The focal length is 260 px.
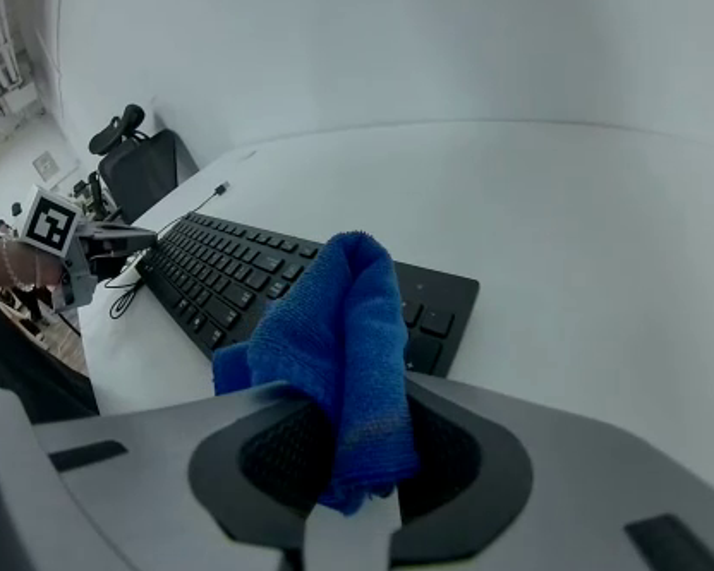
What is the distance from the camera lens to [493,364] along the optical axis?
5.61 inches

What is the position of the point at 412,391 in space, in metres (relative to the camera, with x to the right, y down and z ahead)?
(0.019, 0.037, 0.089)

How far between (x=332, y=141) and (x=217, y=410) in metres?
0.502

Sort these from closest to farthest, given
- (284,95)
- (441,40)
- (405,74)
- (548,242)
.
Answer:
(548,242) → (441,40) → (405,74) → (284,95)

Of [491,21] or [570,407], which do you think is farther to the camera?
[491,21]

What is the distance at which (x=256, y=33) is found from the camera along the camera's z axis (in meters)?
0.388

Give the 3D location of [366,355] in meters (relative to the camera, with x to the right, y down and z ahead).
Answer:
(0.003, 0.025, 0.094)

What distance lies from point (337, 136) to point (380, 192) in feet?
0.915

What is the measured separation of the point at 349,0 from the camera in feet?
0.906

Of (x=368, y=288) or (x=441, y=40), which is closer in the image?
(x=368, y=288)

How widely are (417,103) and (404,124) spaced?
0.047 metres

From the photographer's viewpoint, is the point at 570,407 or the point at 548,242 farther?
the point at 548,242

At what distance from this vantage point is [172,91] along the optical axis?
0.658 meters

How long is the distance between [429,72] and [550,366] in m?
0.436

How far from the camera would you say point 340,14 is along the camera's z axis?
301 millimetres

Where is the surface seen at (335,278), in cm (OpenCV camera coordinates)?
(-0.9, -0.3, 10.8)

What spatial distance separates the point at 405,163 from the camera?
0.313 metres

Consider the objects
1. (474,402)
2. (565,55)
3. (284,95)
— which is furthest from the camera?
(284,95)

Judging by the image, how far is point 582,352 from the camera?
125 mm

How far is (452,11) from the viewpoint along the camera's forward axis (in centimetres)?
23.2

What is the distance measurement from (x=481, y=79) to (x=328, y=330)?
427 millimetres

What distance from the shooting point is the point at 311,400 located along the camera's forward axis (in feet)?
0.282

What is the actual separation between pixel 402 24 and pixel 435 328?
0.449m
